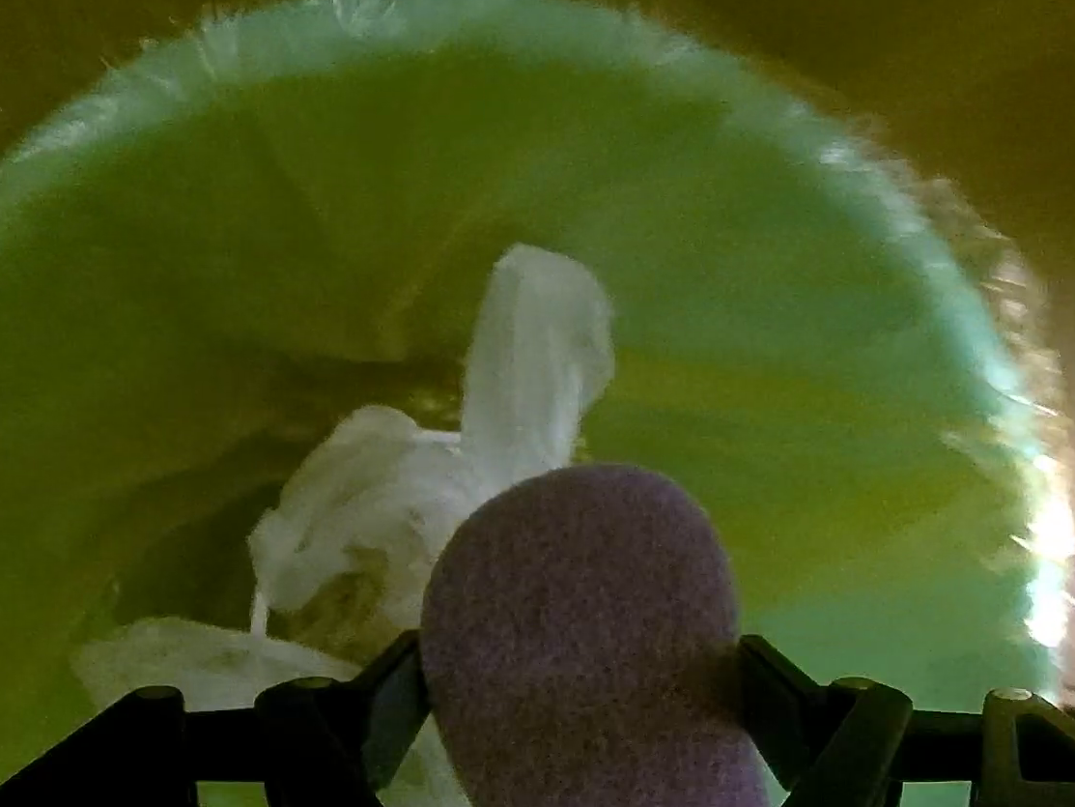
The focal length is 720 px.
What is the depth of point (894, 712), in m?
0.090
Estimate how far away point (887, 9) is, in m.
0.141
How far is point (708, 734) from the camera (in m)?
0.125
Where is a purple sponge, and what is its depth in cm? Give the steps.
Position in the image: (579, 611)
Opposite edges: (432, 700), (733, 650)
Apparent span = √((733 − 432)² + (700 − 650)²) = 305 px
Actual span ≈ 5.6 cm
Distance = focal length × actual span / apparent span = 720 × 5.6 / 305 = 13.2 cm
